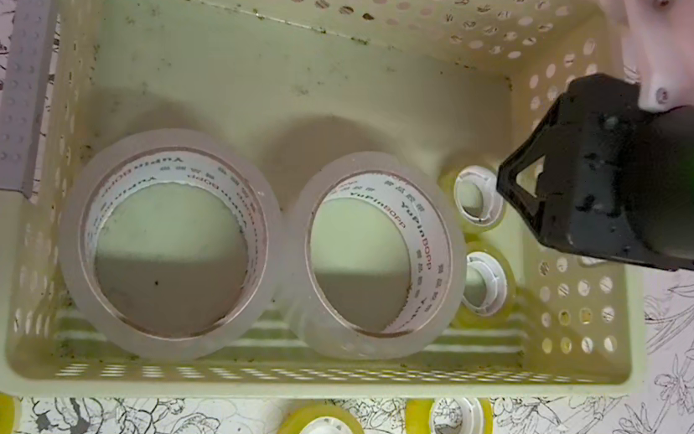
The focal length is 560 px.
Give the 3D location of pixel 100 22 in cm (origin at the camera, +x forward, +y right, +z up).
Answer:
(30.8, -13.0, 9.7)

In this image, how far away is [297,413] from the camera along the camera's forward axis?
29.3 centimetres

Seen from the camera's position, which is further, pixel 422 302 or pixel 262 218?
pixel 422 302

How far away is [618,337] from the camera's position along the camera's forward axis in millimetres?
286

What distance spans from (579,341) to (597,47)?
158 mm

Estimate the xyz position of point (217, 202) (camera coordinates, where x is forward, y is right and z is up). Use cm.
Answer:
(30.8, -7.0, 0.7)

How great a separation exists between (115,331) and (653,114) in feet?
0.766

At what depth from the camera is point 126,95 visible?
0.999 feet

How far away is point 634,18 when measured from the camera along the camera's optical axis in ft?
0.752

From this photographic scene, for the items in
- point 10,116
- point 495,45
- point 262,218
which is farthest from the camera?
point 495,45

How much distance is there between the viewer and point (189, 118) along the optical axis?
313 mm

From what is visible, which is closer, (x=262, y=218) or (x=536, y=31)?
(x=262, y=218)

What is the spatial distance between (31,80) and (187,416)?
16.0 cm

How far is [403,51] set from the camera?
36.9 cm

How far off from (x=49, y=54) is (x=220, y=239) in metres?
0.116

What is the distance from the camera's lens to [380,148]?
0.348 m

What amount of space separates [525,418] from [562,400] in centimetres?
3.1

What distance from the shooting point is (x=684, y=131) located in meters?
0.193

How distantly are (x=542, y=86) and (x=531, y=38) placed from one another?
0.101 feet

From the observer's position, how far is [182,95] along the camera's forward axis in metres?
0.314

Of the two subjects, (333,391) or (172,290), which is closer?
(333,391)

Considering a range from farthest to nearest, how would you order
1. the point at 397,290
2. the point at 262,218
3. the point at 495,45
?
the point at 495,45, the point at 397,290, the point at 262,218

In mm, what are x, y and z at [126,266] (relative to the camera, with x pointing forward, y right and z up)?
(287, -110, -24)
